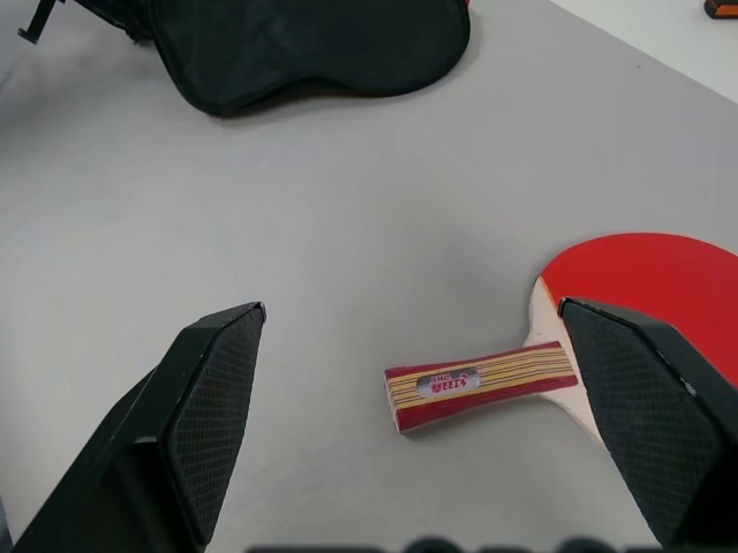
Is point [375, 482] nearer to the camera than point [526, 313], or the other way round? Answer: point [375, 482]
Give the 3D distance separating point [442, 48] and point [668, 392]. [mm] Just the number. Answer: 370
Is point [442, 48] further away from the camera than point [439, 341]? Answer: Yes.
Is distance camera to point [668, 392] smaller than 120 mm? Answer: Yes.
